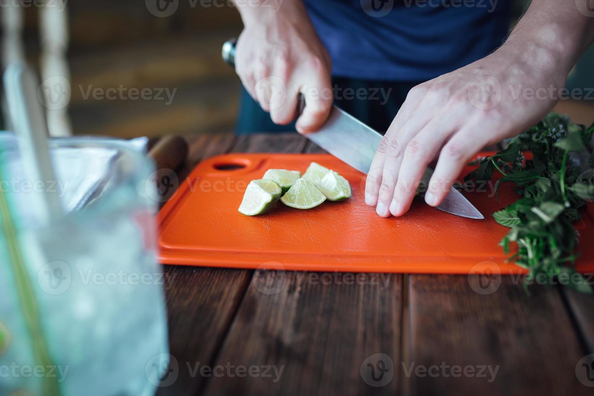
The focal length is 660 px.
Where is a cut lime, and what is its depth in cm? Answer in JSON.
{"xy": [303, 195], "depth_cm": 65.7}
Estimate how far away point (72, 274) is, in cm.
40.0
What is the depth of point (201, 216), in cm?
66.3
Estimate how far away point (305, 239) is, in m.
0.61
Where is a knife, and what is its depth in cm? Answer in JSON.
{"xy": [361, 145], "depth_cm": 71.9}
